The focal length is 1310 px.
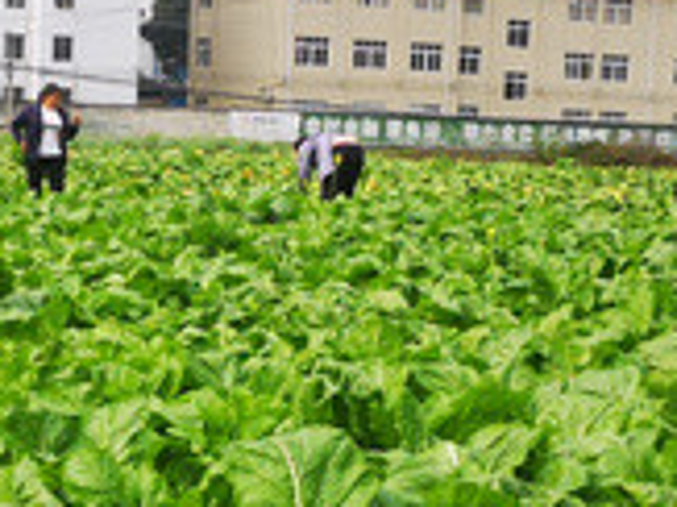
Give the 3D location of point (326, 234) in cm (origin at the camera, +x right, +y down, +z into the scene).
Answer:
(-10, -13, 898)

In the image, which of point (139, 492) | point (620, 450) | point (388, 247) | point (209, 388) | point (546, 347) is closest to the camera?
point (139, 492)

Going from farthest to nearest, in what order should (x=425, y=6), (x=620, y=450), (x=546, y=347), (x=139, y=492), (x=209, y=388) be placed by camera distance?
(x=425, y=6) > (x=546, y=347) > (x=209, y=388) > (x=620, y=450) > (x=139, y=492)

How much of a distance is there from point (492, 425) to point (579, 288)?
3.47 metres

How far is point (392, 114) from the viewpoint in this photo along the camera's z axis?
6004cm

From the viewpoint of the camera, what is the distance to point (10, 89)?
2180 inches

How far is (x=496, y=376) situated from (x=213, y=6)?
208 feet

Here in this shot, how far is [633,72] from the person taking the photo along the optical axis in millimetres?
67319

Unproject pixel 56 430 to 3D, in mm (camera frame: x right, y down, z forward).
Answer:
(-673, 418, 3057)

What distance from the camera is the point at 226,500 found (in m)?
2.62

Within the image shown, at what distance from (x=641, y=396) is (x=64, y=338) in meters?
2.06

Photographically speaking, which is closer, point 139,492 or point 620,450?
point 139,492

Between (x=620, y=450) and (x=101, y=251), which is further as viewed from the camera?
(x=101, y=251)

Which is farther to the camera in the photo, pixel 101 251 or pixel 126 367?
pixel 101 251

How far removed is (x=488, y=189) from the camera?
20.9 m

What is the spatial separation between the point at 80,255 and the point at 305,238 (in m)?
1.98

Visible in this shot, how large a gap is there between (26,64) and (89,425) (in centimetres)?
5848

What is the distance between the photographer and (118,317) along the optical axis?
5387 mm

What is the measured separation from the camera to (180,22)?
77.3m

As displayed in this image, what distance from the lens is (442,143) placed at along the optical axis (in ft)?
180

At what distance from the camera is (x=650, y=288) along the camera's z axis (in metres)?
5.70

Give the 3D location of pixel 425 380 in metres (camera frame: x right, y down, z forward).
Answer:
(0.25, 0.37, 3.88)

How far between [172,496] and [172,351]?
1568 mm
